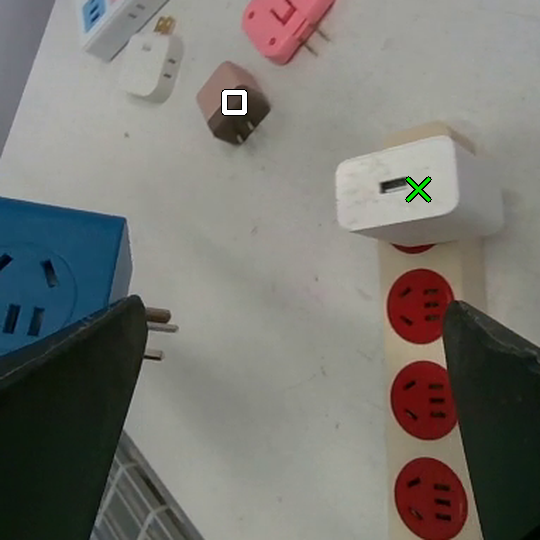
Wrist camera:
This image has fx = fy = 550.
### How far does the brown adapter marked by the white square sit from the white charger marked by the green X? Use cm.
20.8

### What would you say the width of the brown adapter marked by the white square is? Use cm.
4.9

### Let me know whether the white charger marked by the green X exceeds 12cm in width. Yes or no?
No

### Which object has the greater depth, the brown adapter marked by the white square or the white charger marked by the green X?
brown adapter

